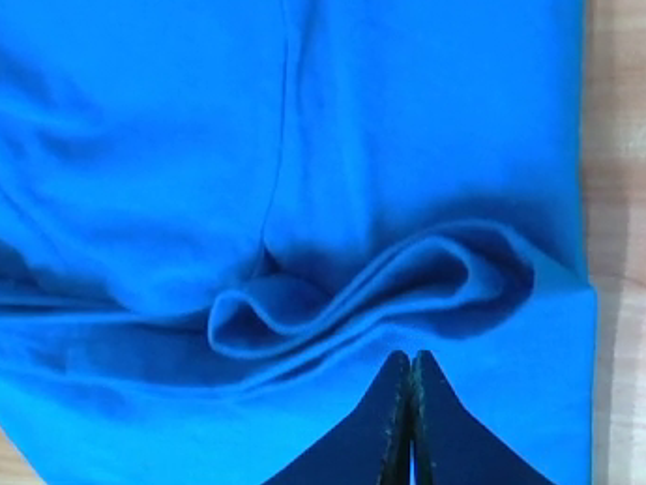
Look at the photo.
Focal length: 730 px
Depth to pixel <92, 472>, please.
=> 29.3 cm
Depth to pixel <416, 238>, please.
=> 17.8 cm
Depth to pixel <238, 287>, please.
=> 20.0 cm
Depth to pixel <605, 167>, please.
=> 17.1 cm
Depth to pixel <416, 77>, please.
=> 16.8 cm
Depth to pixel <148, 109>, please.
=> 19.8 cm
